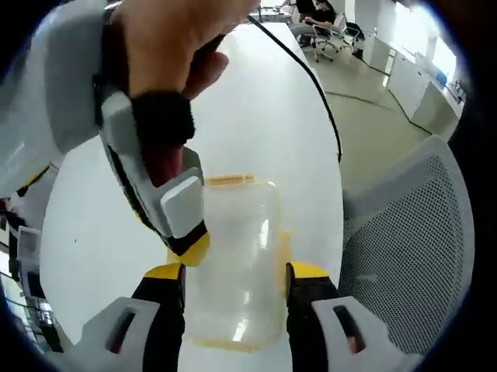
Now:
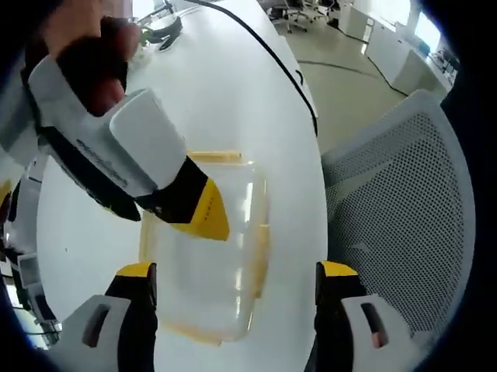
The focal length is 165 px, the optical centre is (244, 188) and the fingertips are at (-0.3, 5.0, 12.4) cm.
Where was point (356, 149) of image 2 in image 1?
[375, 187]
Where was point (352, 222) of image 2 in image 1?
[365, 251]
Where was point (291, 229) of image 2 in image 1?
[306, 247]
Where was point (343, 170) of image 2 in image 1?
[362, 205]
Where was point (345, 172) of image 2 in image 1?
[364, 207]
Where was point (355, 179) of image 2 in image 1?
[371, 214]
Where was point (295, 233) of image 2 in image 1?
[310, 252]
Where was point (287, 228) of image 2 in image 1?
[302, 247]
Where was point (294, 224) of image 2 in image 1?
[310, 244]
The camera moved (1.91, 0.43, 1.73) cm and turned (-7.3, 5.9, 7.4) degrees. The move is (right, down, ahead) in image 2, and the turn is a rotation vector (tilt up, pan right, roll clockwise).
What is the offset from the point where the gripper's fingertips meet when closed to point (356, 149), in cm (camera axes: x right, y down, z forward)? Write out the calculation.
Match in image 1: (375, 187)
Lens distortion: too large to triangulate
Depth by eye: about 16.4 cm
Right of the camera: about 13.6 cm
Down from the camera: about -4.8 cm
Offset = (right, down, depth) - fingertips = (13.6, -4.8, 16.4) - (-0.3, 5.0, 12.4) = (13.9, -9.8, 4.0) cm
Would the fingertips close on that exact spot? no
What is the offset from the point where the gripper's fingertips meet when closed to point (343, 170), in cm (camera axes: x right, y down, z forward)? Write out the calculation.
Match in image 1: (362, 205)
Lens distortion: too large to triangulate
Depth by eye: about 19.3 cm
Right of the camera: about 13.4 cm
Down from the camera: about -2.5 cm
Offset = (right, down, depth) - fingertips = (13.4, -2.5, 19.3) - (-0.3, 5.0, 12.4) = (13.7, -7.5, 6.9) cm
Would the fingertips close on that exact spot? no
